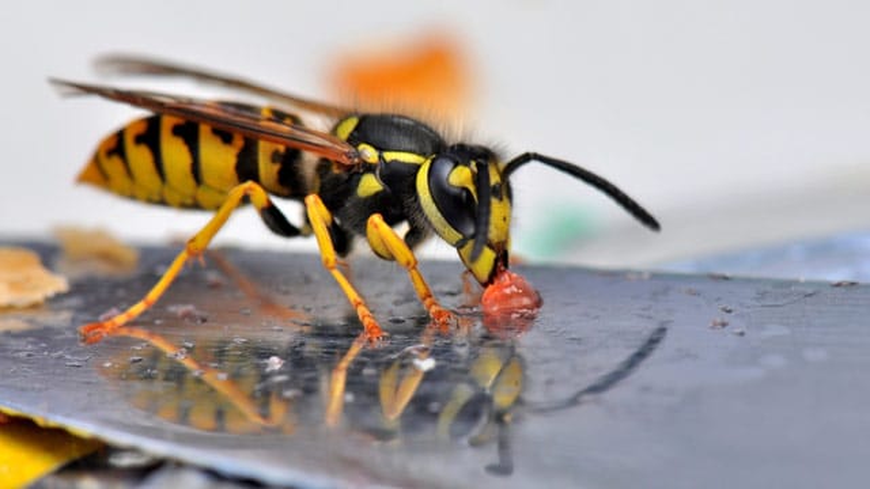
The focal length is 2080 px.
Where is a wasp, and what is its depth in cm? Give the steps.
Location: (311, 174)
Edge pixels: (50, 80), (658, 227)
Size in pixels = √((658 − 50)² + (227 − 80)²) = 626 px
Real size ≈ 1.8 cm
Distance = focal length × real size ÷ size in pixels = 2080 × 1.8 ÷ 626 = 6.0 cm
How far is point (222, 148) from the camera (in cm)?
6.4
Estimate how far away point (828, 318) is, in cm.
4.8
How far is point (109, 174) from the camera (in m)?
0.065
